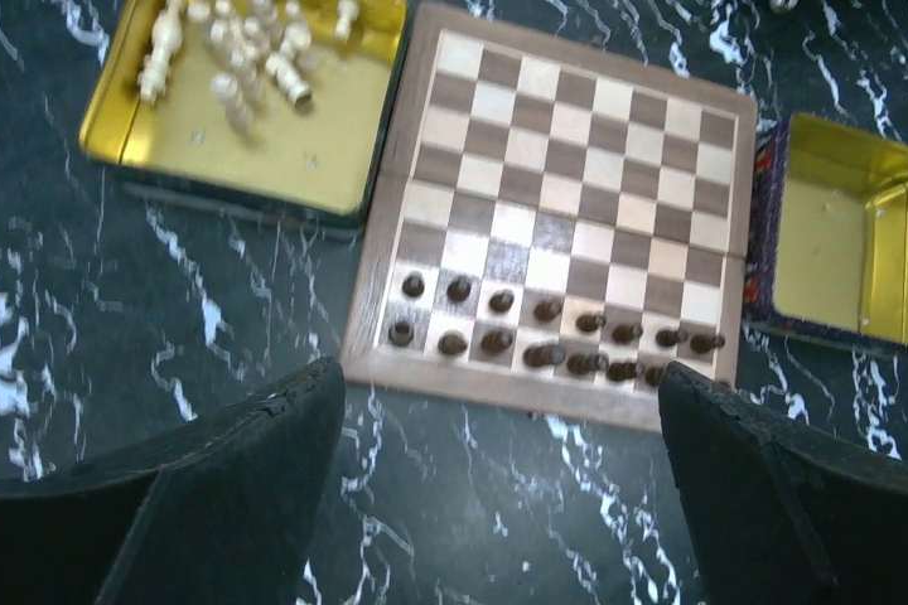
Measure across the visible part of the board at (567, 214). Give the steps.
Physical span ≈ 28.7 cm
Opposite edges: (528, 410), (601, 50)
Span in pixels = sqrt((601 - 528)^2 + (410 - 50)^2) = 367 px
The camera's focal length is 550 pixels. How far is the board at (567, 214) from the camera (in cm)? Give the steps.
Distance = focal length * physical span / span in pixels = 550 * 28.7 / 367 = 43.0 cm
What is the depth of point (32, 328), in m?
0.344
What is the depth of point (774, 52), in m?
0.500
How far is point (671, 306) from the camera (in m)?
0.411
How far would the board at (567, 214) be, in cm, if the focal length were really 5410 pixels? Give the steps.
Distance = focal length * physical span / span in pixels = 5410 * 28.7 / 367 = 423.1 cm
